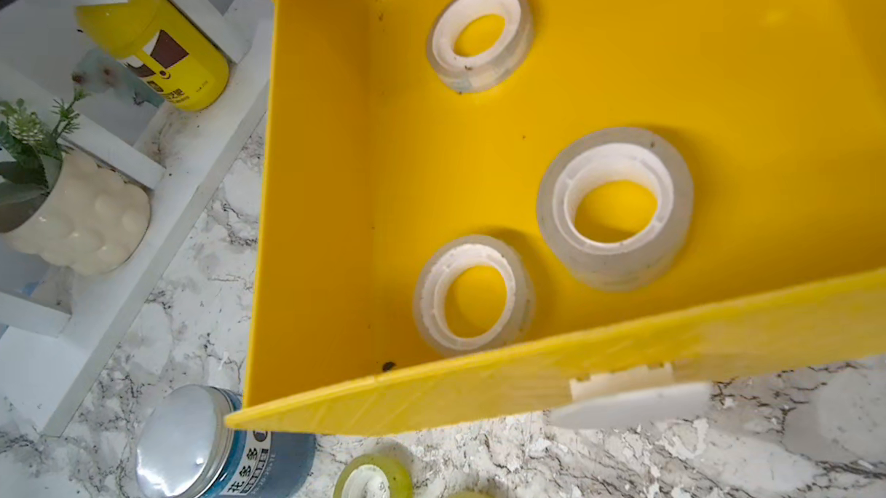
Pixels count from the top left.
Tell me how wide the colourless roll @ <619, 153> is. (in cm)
4.6

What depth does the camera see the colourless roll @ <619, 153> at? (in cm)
15.4

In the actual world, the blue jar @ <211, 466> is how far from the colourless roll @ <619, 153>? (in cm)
26.6

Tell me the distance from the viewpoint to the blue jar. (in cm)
27.2

